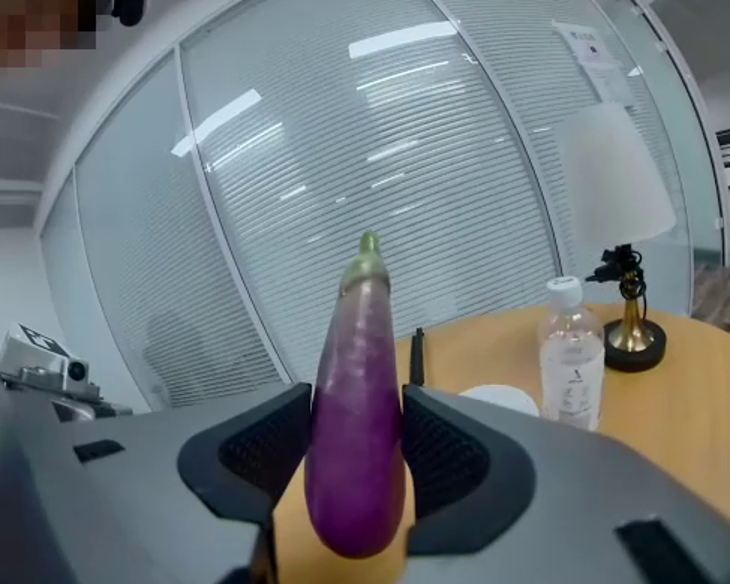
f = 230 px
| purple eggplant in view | Yes. |
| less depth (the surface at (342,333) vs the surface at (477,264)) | surface at (342,333) |
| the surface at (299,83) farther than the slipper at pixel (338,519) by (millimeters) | Not in the image. |
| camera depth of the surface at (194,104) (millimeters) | 624 |
